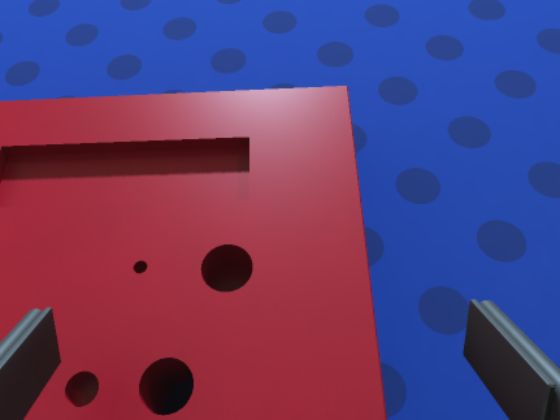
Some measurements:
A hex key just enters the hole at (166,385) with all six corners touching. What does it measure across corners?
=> 1.6 cm.
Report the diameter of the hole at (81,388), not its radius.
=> 1.0 cm.
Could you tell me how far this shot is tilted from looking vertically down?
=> 31°.
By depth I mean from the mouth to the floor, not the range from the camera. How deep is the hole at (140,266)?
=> 0.5 cm.
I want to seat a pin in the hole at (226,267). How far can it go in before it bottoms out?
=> 1.7 cm.
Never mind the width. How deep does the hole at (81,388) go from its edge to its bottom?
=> 0.6 cm.
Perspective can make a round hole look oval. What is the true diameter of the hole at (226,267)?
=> 1.7 cm.
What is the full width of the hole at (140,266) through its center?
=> 0.5 cm.
